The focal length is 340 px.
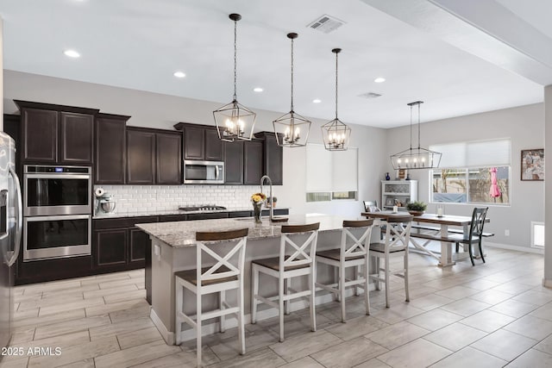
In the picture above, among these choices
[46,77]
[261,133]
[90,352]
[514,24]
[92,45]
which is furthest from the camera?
[261,133]

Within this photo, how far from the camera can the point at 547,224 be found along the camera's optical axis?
4543 millimetres

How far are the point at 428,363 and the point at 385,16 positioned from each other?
3.08 meters

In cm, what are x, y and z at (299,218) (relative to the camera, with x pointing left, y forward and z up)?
(-33, 465, -47)

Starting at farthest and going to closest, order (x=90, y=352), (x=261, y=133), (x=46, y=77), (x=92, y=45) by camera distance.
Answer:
1. (x=261, y=133)
2. (x=46, y=77)
3. (x=92, y=45)
4. (x=90, y=352)

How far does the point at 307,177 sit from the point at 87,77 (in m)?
4.88

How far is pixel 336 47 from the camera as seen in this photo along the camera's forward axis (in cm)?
404

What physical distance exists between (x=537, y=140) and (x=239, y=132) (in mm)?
6340

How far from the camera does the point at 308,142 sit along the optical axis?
8039 millimetres

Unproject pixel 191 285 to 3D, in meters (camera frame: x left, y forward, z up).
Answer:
(0.66, 2.63, -0.79)

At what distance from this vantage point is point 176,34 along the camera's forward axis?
12.1ft

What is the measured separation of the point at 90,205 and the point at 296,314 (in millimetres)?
3343

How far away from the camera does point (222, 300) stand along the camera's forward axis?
316 cm

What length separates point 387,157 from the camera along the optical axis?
9.65m

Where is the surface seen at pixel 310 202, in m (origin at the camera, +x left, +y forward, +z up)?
(-0.81, 8.00, -0.45)

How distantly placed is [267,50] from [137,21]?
1.49m

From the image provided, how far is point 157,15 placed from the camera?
329 centimetres

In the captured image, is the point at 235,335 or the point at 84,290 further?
the point at 84,290

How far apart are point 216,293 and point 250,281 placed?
1.20 ft

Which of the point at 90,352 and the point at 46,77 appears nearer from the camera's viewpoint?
the point at 90,352

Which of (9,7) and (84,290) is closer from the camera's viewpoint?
(9,7)

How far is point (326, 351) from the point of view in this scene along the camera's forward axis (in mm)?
2771

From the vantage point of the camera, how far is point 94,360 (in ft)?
8.63
